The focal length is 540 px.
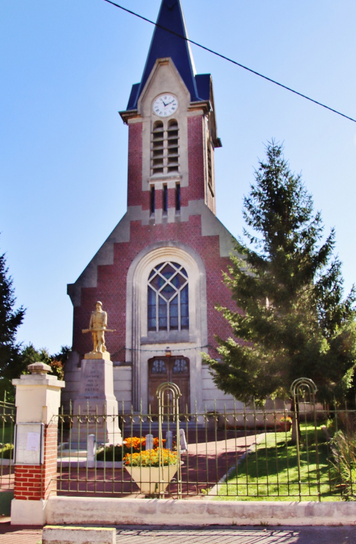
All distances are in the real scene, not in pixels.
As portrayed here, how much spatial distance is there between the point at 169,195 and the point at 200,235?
9.32 feet

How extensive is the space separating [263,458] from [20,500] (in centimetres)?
675

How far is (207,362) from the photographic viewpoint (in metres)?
18.4

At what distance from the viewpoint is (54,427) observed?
8451 mm

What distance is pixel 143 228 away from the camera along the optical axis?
2573 cm

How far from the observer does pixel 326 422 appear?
15.0m

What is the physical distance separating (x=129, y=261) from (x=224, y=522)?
18.5 m

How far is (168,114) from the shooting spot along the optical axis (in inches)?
1100

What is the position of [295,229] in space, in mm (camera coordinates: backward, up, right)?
(-17170, 1353, 3701)

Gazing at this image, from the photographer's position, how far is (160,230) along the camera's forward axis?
2554 centimetres

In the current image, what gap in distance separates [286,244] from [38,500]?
1115cm

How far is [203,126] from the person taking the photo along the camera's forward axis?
27.6m

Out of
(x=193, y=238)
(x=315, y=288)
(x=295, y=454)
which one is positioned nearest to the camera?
(x=295, y=454)

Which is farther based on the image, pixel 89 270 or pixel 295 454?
pixel 89 270

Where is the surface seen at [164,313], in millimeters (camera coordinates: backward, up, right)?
(-24726, -1903, -626)

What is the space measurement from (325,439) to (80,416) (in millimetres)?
10558

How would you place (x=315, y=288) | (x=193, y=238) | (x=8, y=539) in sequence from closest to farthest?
(x=8, y=539), (x=315, y=288), (x=193, y=238)

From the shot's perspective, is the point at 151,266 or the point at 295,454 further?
the point at 151,266

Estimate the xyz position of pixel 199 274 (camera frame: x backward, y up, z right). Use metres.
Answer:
(-24.56, -0.10, 0.96)

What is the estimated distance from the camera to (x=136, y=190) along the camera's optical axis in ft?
87.5

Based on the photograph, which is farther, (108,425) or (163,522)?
(108,425)

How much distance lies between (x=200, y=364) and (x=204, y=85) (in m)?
15.4

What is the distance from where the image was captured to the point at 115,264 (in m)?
25.4
